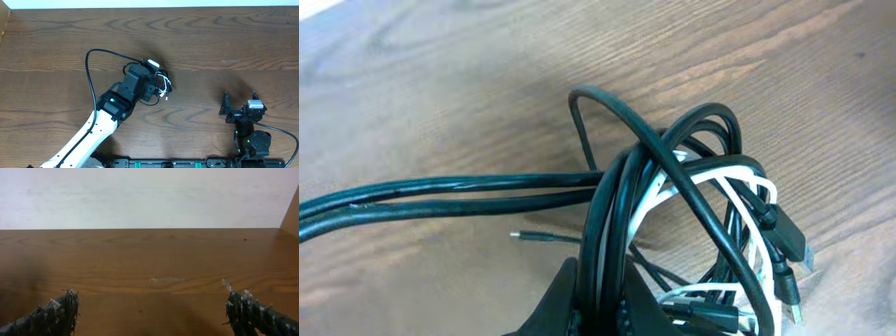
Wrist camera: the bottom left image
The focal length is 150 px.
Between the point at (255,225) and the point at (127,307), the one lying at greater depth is the point at (255,225).
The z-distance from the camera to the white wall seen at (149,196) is 56.0 centimetres.
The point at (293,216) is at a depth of 56.7 centimetres.
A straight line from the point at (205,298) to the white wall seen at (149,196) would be 40.6 centimetres long.
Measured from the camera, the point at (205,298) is 31.4 centimetres away.
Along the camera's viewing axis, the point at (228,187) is 54.9 centimetres out.
